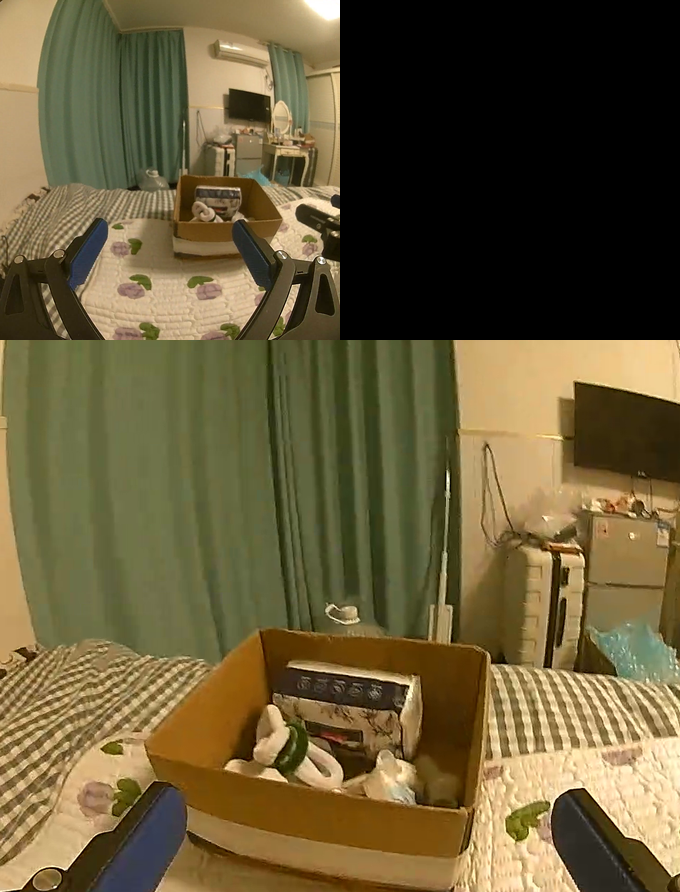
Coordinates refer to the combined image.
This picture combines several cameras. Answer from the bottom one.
### Would the checked sheet at [51, 703] be farther from the viewpoint than the spot at pixel [510, 557]? True or false?
False

### Would the spot at pixel [290, 655] be farther from the viewpoint than the box at [329, 816]? True or false?
True

### Would the pack at [350, 707] be farther from the viewpoint than the spot at pixel [297, 497]? True or false?
False

### Would the spot at pixel [236, 549] be farther from the viewpoint than the spot at pixel [134, 417]? True or false?
True

### Would the spot at pixel [267, 757] be farther from the viewpoint than the spot at pixel [315, 609]? True or false?
False

### I'm wondering how far the box at [329, 816] is from the spot at pixel [297, 497]. I need it in cm.
209.8 centimetres

